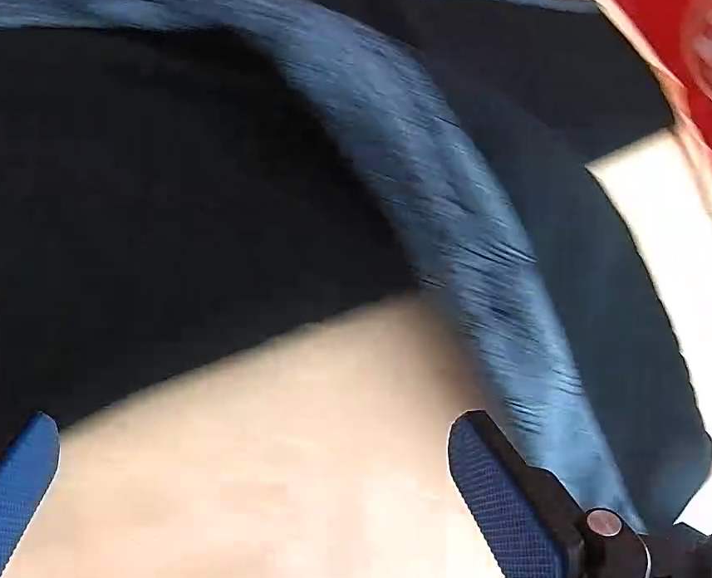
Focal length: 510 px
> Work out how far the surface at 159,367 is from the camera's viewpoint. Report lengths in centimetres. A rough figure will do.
~16 centimetres
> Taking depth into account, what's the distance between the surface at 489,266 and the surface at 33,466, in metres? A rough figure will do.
~0.17 metres
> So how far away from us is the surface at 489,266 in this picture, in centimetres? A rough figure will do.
~20 centimetres
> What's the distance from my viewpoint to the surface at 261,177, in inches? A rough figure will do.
~7 inches
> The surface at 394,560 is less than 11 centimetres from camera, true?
no
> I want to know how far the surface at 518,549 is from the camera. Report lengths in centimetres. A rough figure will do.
~8 centimetres
